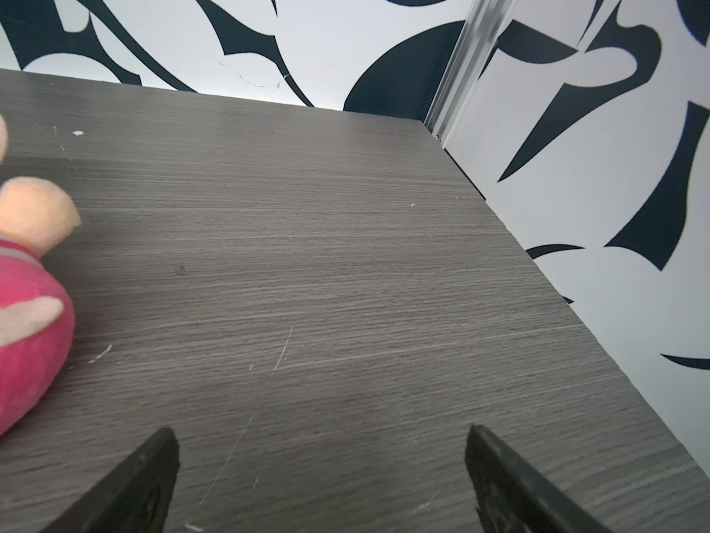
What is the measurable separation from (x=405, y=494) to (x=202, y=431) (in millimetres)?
100

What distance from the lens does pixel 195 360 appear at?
0.151 m

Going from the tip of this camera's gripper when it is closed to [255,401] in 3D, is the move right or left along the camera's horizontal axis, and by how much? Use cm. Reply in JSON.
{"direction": "left", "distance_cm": 4.0}

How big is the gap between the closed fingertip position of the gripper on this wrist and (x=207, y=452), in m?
0.071

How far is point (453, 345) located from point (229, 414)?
0.478ft

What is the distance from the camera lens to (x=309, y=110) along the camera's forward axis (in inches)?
15.23

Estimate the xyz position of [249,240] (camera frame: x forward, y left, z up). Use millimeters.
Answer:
(216, 81, 18)

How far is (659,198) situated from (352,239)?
0.832ft

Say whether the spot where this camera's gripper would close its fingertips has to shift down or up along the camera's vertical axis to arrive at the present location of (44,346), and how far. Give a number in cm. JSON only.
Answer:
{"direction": "up", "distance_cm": 2.4}

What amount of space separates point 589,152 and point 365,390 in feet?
1.037

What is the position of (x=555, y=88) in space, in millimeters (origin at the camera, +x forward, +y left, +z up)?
(347, -212, 179)

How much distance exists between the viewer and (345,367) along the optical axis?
0.572 feet

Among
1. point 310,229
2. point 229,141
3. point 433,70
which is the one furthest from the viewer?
point 433,70

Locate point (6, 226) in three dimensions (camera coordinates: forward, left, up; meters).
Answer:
(0.113, 0.151, 0.016)

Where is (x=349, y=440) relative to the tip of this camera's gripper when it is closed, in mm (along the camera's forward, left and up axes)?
(57, -8, -31)

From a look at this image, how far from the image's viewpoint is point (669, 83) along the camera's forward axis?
0.878ft

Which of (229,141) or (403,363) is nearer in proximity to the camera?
(403,363)

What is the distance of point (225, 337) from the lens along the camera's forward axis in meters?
0.164

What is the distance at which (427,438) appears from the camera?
163mm

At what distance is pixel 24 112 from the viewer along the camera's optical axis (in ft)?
0.783

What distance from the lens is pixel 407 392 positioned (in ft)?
0.579

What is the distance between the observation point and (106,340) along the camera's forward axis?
14.3cm

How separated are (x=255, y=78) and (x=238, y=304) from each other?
333mm

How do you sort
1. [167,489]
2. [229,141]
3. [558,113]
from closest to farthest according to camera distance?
[167,489], [229,141], [558,113]

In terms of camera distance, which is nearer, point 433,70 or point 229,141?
point 229,141

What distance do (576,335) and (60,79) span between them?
53.9 cm

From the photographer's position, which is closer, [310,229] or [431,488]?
[431,488]
